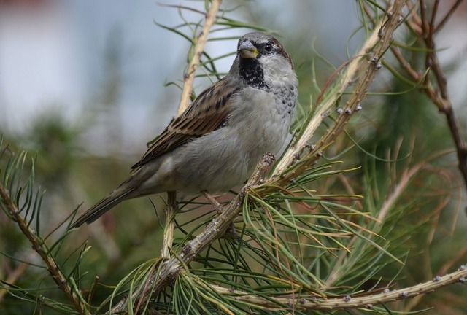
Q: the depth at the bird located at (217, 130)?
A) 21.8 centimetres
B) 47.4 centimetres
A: B)
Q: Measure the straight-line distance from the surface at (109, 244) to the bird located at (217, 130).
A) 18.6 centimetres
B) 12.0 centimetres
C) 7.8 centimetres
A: C)
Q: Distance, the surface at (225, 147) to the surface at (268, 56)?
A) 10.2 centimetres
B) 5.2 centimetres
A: B)
